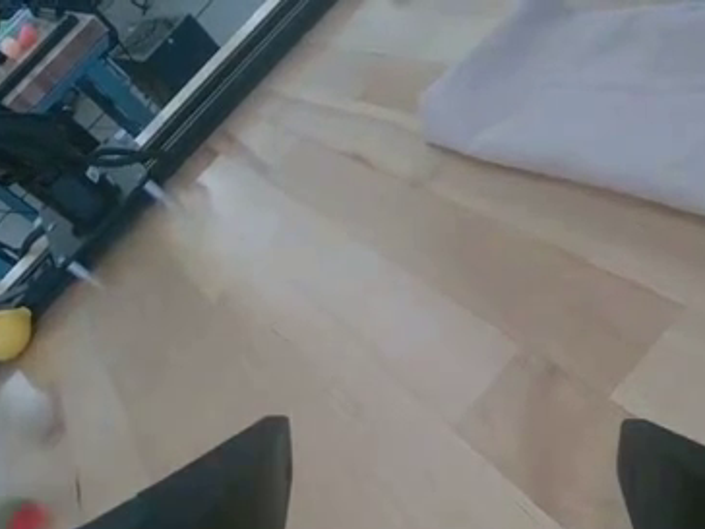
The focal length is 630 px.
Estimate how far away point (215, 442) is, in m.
0.358
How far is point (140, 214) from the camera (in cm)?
63.5
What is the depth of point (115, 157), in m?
0.627
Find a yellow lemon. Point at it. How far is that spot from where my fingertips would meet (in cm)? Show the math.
Where the fingertips would meet: at (466, 457), depth ~ 10.9 cm
Yellow lemon: at (2, 336), depth ~ 58.1 cm
Forward = object depth - fingertip depth = 58.1 - 10.9 = 47.2 cm
Right of the fingertips ~ -38.5 cm
Down from the fingertips ~ -3.1 cm
Distance = sqrt(forward**2 + right**2 + down**2) = sqrt(47.2**2 + (-38.5)**2 + (-3.1)**2) = 61.0 cm
